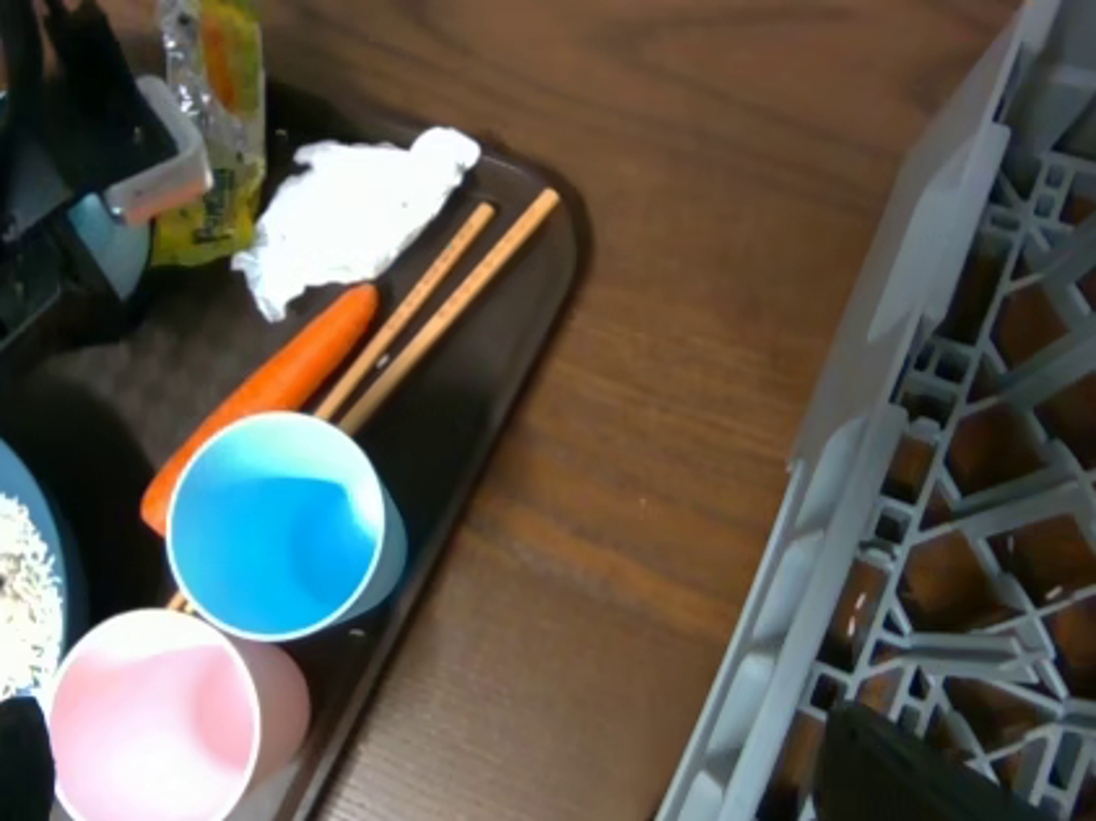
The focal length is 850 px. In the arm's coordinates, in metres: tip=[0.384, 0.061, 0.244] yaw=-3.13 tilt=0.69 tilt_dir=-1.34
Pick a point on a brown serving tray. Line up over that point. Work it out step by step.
Brown serving tray: pixel (102, 411)
Spot straight below the gripper: (558, 701)
Gap right in the picture: about -0.210 m
Gap up in the picture: about 0.128 m
Picture right, in the arm's axes = (cos(yaw), sin(yaw)) = (cos(-3.13), sin(-3.13)) = (-1.000, -0.012)
Picture up, in the arm's axes = (-sin(yaw), cos(yaw)) = (0.012, -1.000)
Move = gap right * picture right + gap up * picture up = -0.210 * (-1.000, -0.012) + 0.128 * (0.012, -1.000) = (0.212, -0.125) m
New position = tip + move = (0.384, 0.061) + (0.212, -0.125) = (0.596, -0.064) m
Distance to move = sqrt(0.212^2 + (-0.125)^2) = 0.246 m
Already lined up (within 0.02 m)? 0.246 >= 0.02, so no
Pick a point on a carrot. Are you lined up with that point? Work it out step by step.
Carrot: pixel (299, 367)
Spot straight below the gripper: (558, 701)
Gap right in the picture: about -0.105 m
Gap up in the picture: about 0.136 m
Picture right, in the arm's axes = (cos(yaw), sin(yaw)) = (cos(-3.13), sin(-3.13)) = (-1.000, -0.012)
Picture up, in the arm's axes = (-sin(yaw), cos(yaw)) = (0.012, -1.000)
Move = gap right * picture right + gap up * picture up = -0.105 * (-1.000, -0.012) + 0.136 * (0.012, -1.000) = (0.107, -0.135) m
New position = tip + move = (0.384, 0.061) + (0.107, -0.135) = (0.491, -0.074) m
Distance to move = sqrt(0.107^2 + (-0.135)^2) = 0.172 m
Lined up (within 0.02 m)? 0.172 >= 0.02, so no
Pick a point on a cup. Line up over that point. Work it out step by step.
Cup: pixel (177, 702)
Spot straight below the gripper: (558, 701)
Gap right in the picture: about -0.129 m
Gap up in the picture: about -0.001 m
Picture right, in the arm's axes = (cos(yaw), sin(yaw)) = (cos(-3.13), sin(-3.13)) = (-1.000, -0.012)
Picture up, in the arm's axes = (-sin(yaw), cos(yaw)) = (0.012, -1.000)
Move = gap right * picture right + gap up * picture up = -0.129 * (-1.000, -0.012) + (-0.001) * (0.012, -1.000) = (0.129, 0.003) m
New position = tip + move = (0.384, 0.061) + (0.129, 0.003) = (0.513, 0.064) m
Distance to move = sqrt(0.129^2 + 0.003^2) = 0.129 m
Already lined up (within 0.02 m)? 0.129 >= 0.02, so no
